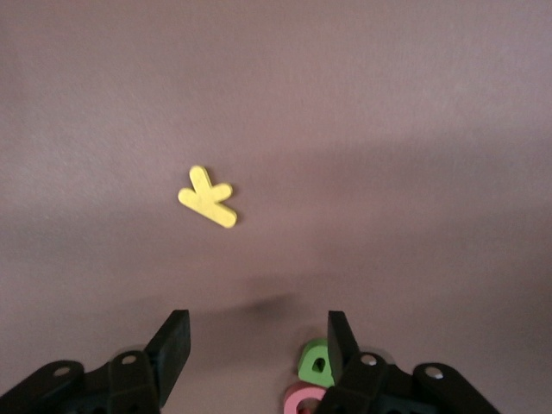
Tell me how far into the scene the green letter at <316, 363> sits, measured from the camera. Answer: 7.8 in.
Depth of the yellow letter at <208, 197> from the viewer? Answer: 7.0 in.
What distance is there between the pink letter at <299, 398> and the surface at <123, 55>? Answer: 8.5 in.
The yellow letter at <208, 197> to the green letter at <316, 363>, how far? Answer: 4.6 in.
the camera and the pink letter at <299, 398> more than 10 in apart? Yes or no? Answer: No.
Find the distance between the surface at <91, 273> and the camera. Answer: 7.6 in.
